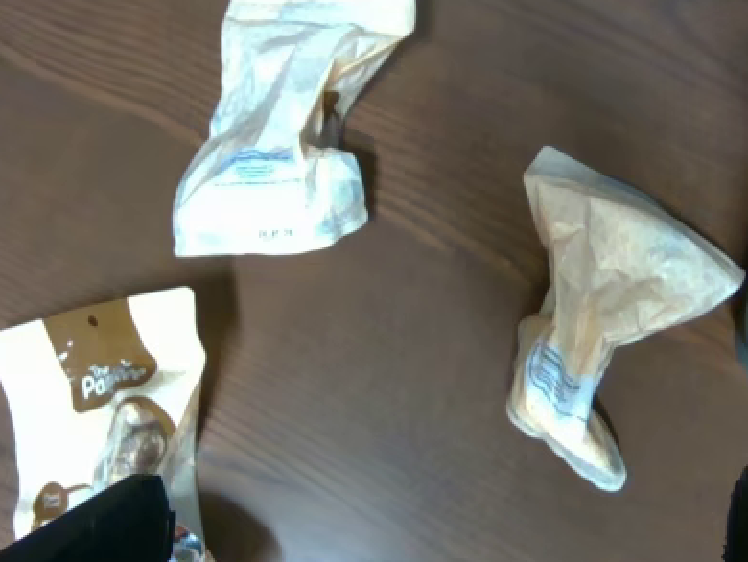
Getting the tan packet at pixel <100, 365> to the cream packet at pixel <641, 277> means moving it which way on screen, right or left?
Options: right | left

right

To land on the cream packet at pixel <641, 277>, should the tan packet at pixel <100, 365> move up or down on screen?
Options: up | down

up

